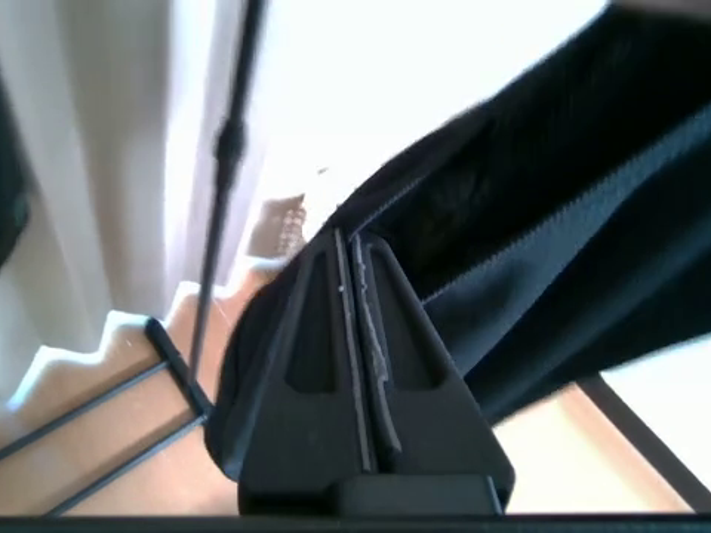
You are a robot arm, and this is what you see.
- How far from the camera would you say the spot at pixel x=231, y=154 is, in inches? Tell me briefly.
- Somewhere near 19.3 inches.
- Range to the spot at pixel x=304, y=210, in inches? Tell me briefly.
- Around 48.3 inches.
- How far away does the spot at pixel x=54, y=187 sit from the point where this was shot, in inches? Tell me briefly.
- Somewhere near 24.9 inches.
